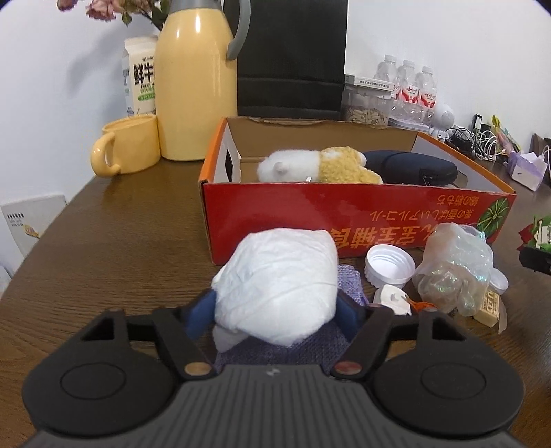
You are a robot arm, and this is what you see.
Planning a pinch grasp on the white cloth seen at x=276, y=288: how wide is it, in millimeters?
64 millimeters
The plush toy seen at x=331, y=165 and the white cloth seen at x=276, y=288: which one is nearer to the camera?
the white cloth
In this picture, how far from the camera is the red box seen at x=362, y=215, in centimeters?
18 centimeters
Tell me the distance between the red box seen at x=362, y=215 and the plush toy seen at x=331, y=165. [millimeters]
86 millimeters
